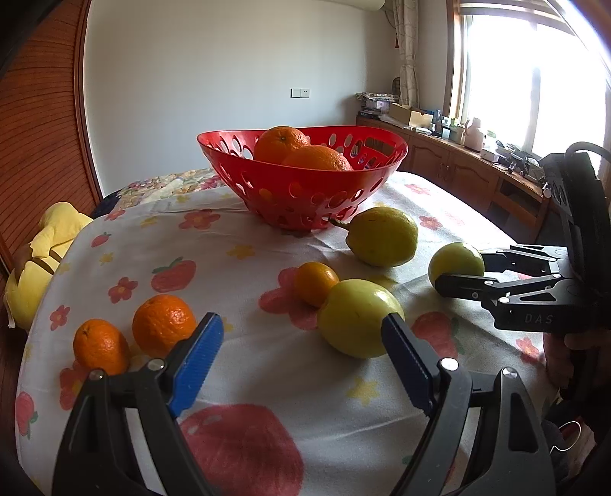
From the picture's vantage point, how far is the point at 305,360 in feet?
0.46

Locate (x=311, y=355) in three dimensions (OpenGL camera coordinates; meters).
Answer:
(0.005, -0.067, -0.144)

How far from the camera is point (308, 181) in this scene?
0.17 m

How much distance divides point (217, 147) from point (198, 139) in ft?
0.24

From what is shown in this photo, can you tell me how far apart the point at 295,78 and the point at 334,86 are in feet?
1.22

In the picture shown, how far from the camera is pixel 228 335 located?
15.3 cm

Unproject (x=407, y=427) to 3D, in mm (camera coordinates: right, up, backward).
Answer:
(61, -103, -100)

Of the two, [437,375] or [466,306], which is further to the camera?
[466,306]

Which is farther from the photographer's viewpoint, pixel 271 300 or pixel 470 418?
pixel 271 300

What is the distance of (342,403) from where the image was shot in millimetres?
117

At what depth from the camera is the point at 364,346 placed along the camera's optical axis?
12.0cm

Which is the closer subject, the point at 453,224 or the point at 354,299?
the point at 354,299

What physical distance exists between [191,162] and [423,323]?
6.910 ft

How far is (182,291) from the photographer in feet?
0.60

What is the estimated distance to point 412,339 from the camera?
0.09 meters

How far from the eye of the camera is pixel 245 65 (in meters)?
1.40

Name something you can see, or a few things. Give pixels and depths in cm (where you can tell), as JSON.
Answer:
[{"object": "large yellow-green pear-like fruit", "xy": [382, 237], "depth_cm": 18.8}, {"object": "yellow-green apple", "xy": [359, 317], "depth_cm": 12.1}, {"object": "green apple", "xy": [456, 263], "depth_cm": 16.1}, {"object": "red perforated basket", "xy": [302, 191], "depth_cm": 18.5}, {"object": "yellow plush toy", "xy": [38, 260]}]

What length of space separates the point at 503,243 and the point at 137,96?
7.479 feet
